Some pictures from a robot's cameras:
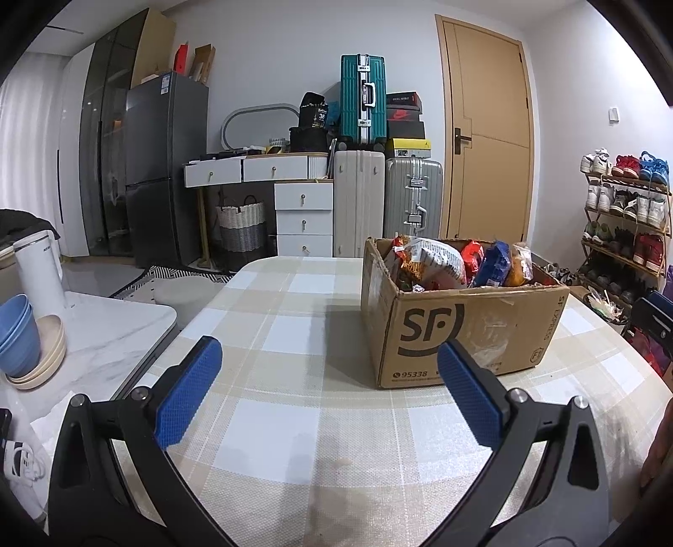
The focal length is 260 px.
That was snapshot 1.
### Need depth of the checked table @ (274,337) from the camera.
About 0.36 meters

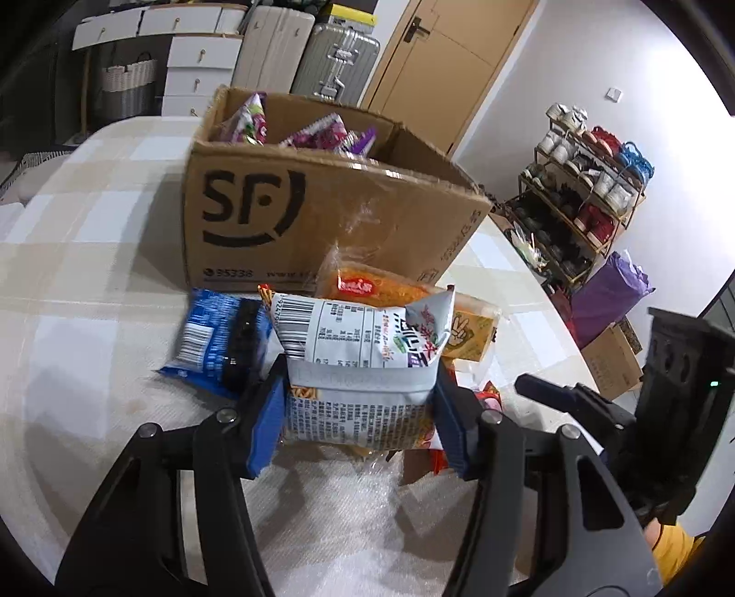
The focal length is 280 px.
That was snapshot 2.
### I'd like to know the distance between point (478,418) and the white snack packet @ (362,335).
About 0.05 meters

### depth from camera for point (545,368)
About 0.32 meters

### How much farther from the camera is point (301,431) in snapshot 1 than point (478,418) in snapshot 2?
0.14 meters

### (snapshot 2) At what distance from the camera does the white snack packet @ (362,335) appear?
About 0.10 meters

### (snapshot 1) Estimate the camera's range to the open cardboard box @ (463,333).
About 0.23 meters

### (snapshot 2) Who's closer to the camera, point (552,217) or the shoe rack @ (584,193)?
The shoe rack @ (584,193)

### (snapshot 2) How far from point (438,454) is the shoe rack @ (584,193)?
About 2.17 meters

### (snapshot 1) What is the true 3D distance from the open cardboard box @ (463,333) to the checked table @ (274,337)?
About 0.25 meters

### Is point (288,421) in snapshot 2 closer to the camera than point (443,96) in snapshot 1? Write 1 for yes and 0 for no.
1

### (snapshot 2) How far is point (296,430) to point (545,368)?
About 0.36 meters

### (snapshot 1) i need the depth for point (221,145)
About 2.15 meters

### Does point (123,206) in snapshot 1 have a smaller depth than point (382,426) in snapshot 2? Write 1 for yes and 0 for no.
0

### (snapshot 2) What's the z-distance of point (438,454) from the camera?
About 0.18 meters

